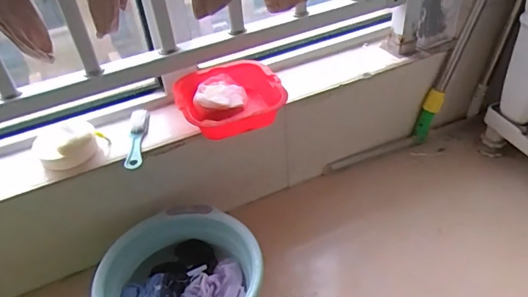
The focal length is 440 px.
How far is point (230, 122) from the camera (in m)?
0.81
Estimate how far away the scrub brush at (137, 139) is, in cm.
79.0
